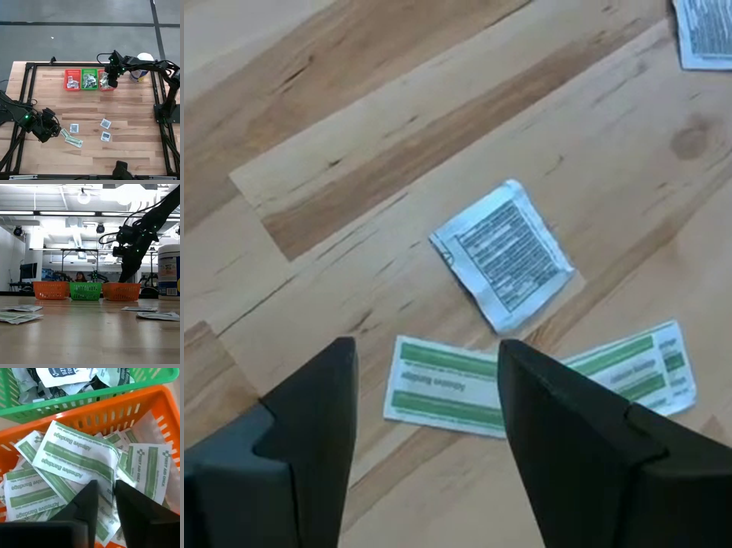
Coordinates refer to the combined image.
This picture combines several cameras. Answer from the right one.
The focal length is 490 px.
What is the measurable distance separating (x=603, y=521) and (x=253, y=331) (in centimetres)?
15.4

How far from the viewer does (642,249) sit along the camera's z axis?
10.51 inches

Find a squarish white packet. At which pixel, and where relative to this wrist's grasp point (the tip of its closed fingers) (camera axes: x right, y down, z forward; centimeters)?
(502, 252), offset (2.5, -3.0, 12.0)

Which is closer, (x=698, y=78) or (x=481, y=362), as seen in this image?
(x=481, y=362)

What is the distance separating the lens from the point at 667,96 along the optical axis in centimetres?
29.0

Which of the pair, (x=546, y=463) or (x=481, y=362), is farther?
(x=481, y=362)

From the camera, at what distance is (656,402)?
254 mm

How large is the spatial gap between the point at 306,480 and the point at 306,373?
0.97 inches

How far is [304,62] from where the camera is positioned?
8.20 inches

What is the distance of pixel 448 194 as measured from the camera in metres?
0.227

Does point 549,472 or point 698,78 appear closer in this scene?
point 549,472

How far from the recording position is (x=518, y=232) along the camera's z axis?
0.235 meters

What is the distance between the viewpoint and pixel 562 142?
257 millimetres

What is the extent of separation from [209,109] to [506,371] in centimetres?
16.7

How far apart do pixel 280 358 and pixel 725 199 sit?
0.253 m

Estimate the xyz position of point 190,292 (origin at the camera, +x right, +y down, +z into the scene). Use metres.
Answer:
(-0.102, 0.007, 0.177)

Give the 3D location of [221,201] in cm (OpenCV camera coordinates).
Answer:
(-9.4, -2.9, 18.6)

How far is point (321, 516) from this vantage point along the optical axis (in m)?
0.069
